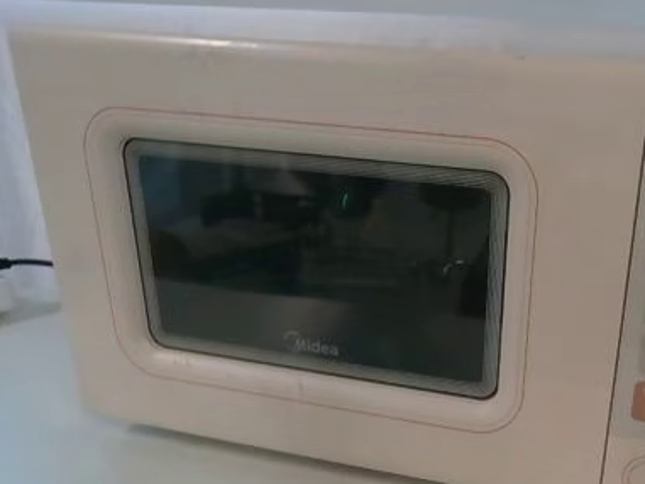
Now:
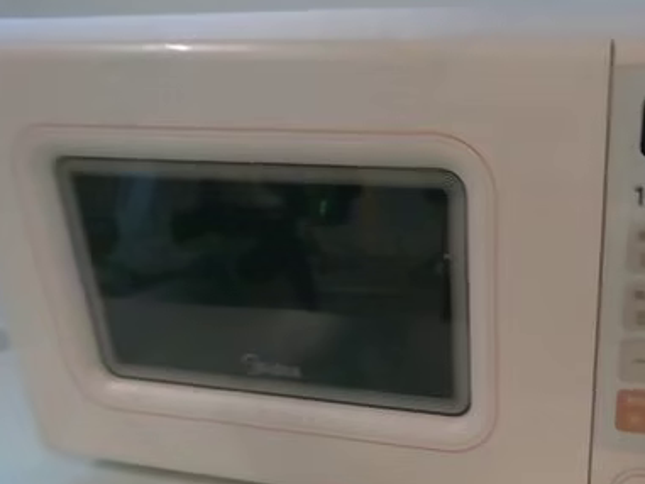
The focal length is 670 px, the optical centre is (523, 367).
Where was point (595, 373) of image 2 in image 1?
[615, 365]
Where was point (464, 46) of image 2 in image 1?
[519, 63]
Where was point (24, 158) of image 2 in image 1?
[97, 138]
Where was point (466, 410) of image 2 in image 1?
[493, 394]
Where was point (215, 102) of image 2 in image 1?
[284, 98]
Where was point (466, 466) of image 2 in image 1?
[489, 446]
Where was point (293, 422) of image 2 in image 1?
[329, 398]
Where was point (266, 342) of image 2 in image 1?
[309, 322]
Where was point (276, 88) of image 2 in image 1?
[343, 89]
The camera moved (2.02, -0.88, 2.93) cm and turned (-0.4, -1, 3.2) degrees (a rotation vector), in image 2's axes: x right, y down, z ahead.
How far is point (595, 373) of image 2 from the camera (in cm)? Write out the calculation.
Same point in image 1: (615, 365)
Lens distortion: small
Corrected for the turn = (615, 365) rotated by (0.4, 1, -3.2) degrees = (627, 355)
Parallax in x = 627 - 595 = 32 px
Pixels from centre = 627 - 523 = 104 px
Depth = (focal length * move right - pixels from centre * move ahead) / parallax = (670 * 2.02 - 104 * 2.93) / 32 = (1353.4 - 304.72) / 32 = 1048.68 / 32 = 32.8 cm
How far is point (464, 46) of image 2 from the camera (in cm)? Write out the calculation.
Same point in image 1: (519, 63)
Lens distortion: small
Corrected for the turn = (519, 63) rotated by (0.4, 1, -3.2) degrees = (514, 58)
Parallax in x = 514 - 464 = 50 px
Pixels from centre = 514 - 523 = -9 px
Depth = (focal length * move right - pixels from centre * move ahead) / parallax = (670 * 2.02 - (-9) * 2.93) / 50 = (1353.4 - (-26.37)) / 50 = 1379.77 / 50 = 27.6 cm
